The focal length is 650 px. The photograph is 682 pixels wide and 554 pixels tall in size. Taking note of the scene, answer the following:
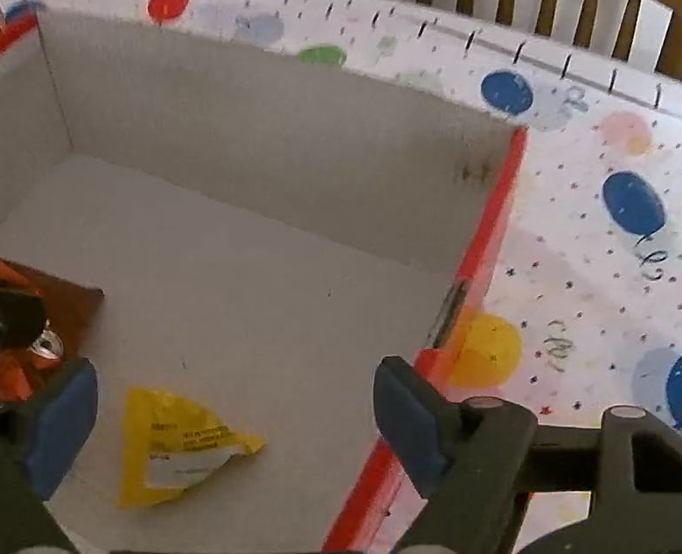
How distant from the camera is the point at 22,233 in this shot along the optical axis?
35.1 centimetres

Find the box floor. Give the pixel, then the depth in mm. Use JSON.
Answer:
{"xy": [244, 262], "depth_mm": 340}

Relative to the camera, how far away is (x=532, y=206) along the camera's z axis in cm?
37.2

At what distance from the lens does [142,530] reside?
0.826 ft

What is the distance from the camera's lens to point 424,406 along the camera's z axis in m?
0.10

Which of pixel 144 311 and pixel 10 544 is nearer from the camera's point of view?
pixel 10 544

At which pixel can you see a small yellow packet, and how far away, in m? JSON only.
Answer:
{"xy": [178, 445], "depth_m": 0.243}

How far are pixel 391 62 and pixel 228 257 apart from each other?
0.688ft

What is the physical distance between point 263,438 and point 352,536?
130 mm

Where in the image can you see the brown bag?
(34, 288)

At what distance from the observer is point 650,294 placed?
1.090 ft

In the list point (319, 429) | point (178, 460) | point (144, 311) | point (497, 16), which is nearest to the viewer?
point (178, 460)

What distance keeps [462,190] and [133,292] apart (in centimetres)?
17.3

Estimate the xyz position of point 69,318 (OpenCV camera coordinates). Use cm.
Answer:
(-12.9, 2.1, 29.4)

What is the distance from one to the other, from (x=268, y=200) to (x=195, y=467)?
0.15m

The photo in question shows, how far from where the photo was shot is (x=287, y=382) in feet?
0.98

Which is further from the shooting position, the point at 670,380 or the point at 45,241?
the point at 45,241

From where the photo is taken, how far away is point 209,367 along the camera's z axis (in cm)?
30.1

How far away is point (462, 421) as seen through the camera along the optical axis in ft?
0.32

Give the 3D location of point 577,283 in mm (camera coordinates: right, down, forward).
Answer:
(128, 5, 338)
